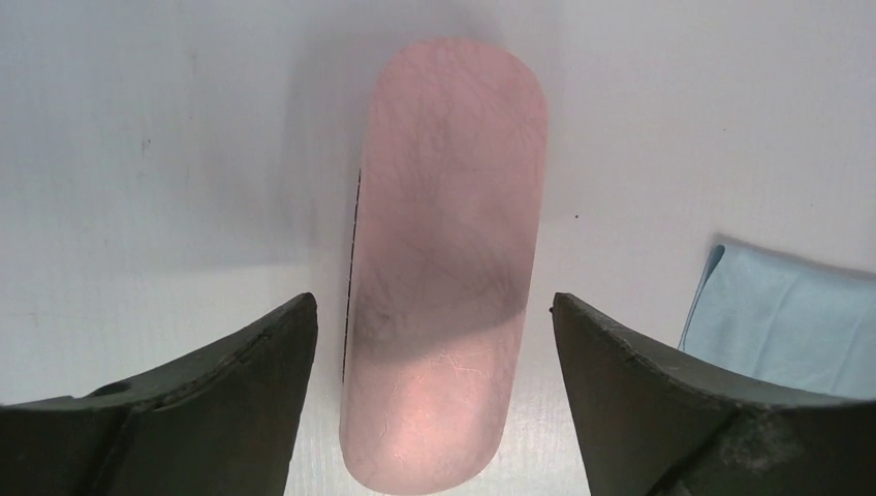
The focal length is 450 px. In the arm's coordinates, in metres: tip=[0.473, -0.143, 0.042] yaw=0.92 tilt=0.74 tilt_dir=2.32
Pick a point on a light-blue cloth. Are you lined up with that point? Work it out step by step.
Light-blue cloth: at (780, 328)
Spot straight below the gripper: (435, 303)
Offset right in the picture: about 0.171 m
Offset up in the picture: about -0.028 m
Picture right, in the arm's axes = (cos(yaw), sin(yaw)) = (cos(0.92), sin(0.92)) = (0.606, 0.796)
Picture up, in the arm's axes = (-sin(yaw), cos(yaw)) = (-0.796, 0.606)
Move = offset right * picture right + offset up * picture up = 0.171 * (0.606, 0.796) + (-0.028) * (-0.796, 0.606) = (0.126, 0.119) m
Target = tip + move = (0.473, -0.143) + (0.126, 0.119) = (0.599, -0.024) m
Distance to move = sqrt(0.126^2 + 0.119^2) = 0.173 m
Lined up (within 0.02 m)? 0.173 >= 0.02, so no
